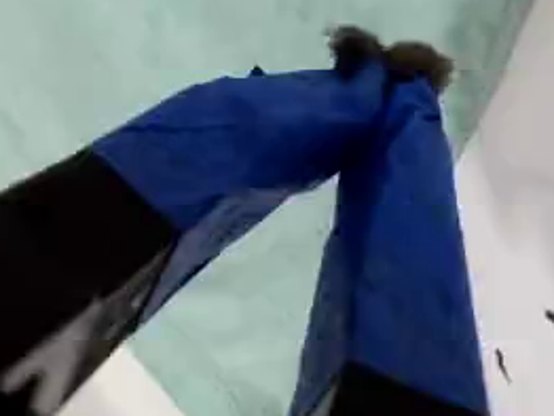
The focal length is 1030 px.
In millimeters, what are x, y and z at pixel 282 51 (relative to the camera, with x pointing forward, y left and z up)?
(331, -2, 50)

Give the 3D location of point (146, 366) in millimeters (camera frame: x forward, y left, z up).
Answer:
(400, 48, -59)

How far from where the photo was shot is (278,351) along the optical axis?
35.8 cm

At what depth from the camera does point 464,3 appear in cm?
28.9

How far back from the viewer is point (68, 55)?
40.1 cm

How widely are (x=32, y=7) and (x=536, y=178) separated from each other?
8.64 inches

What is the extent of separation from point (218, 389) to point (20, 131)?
0.449 feet

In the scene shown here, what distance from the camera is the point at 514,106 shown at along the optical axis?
0.28 m

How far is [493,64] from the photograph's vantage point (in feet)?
0.94

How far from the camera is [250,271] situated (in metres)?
0.36

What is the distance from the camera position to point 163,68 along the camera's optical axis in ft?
1.20

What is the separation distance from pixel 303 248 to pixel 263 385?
0.06 metres

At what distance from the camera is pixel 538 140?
28.3 cm

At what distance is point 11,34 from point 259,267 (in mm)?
149

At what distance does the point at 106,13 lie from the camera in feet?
1.25

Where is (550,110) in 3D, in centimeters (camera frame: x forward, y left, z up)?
(27.9, -7.5, 2.7)
